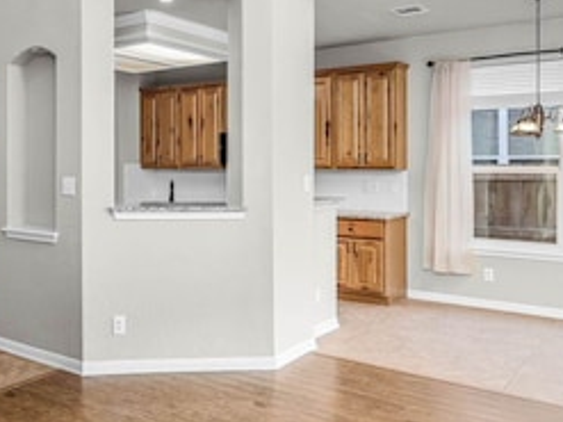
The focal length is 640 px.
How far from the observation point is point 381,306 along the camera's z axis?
6.56 metres

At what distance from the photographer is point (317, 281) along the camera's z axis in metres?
5.22

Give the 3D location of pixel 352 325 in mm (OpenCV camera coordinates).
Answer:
(541, 945, 5773)

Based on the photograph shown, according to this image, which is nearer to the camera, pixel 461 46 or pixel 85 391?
pixel 85 391

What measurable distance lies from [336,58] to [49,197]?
153 inches

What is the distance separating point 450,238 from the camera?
6659mm

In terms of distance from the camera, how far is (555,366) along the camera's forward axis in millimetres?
4937

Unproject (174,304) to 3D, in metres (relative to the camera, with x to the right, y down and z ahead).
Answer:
(-0.74, 0.61, 4.27)

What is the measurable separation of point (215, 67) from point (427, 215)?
3008 mm

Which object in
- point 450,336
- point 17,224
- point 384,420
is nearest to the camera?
point 384,420

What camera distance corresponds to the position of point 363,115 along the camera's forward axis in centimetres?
685

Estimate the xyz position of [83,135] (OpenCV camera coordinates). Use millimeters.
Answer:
(-1304, -492, 3988)

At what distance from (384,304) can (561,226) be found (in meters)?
1.72

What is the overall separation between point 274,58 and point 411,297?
11.5 ft

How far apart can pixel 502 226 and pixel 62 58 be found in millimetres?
4558

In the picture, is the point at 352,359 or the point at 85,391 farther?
the point at 352,359

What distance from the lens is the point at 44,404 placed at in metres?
3.61

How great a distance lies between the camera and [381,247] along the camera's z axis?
658cm

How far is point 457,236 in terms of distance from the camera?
6.64 meters

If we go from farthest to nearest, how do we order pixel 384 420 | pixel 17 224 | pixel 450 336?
pixel 450 336 → pixel 17 224 → pixel 384 420

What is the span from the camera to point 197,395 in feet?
12.8

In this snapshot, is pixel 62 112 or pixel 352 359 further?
pixel 352 359

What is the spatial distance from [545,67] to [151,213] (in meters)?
4.03
